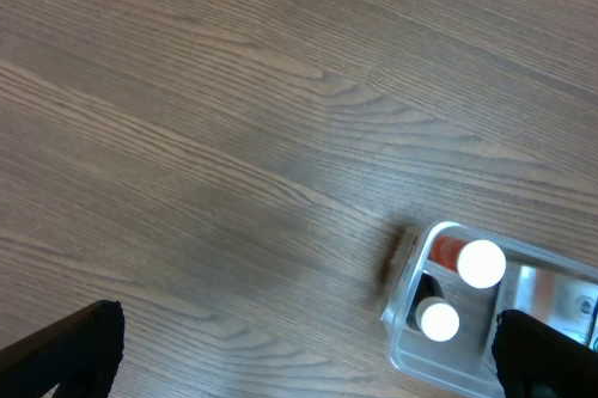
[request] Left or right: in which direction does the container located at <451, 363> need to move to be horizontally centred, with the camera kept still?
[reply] left
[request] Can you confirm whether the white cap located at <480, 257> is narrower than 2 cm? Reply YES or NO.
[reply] NO
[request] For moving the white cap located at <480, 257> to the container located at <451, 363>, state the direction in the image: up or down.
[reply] down
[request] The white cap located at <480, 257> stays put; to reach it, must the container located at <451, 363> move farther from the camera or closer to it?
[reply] closer
